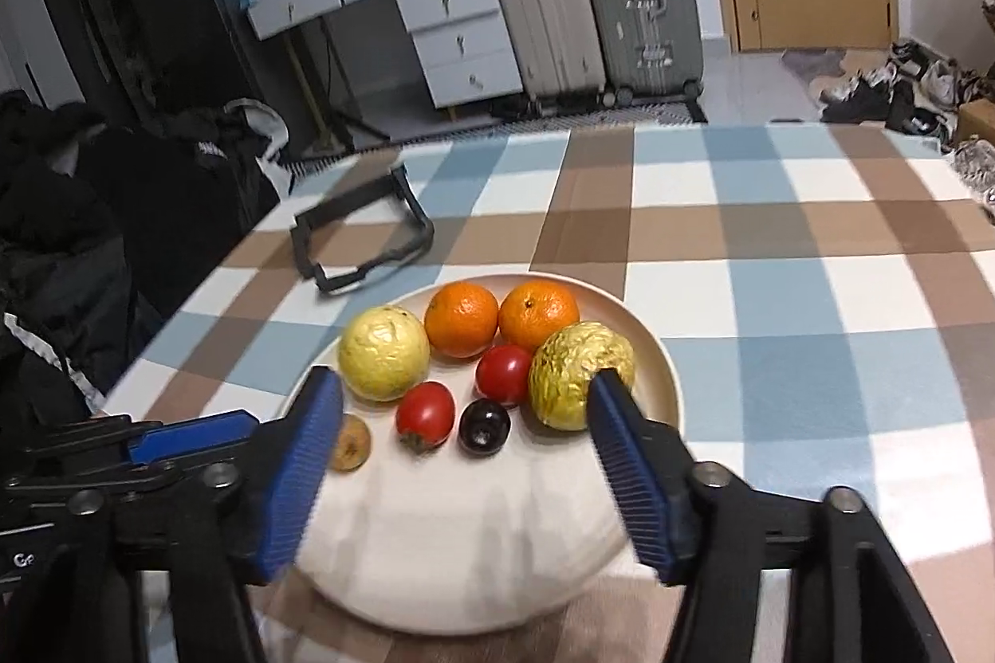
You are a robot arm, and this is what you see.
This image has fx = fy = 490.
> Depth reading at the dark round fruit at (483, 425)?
207 mm.
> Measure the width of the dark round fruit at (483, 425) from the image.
23 mm
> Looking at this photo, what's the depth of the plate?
About 185 mm from the camera.
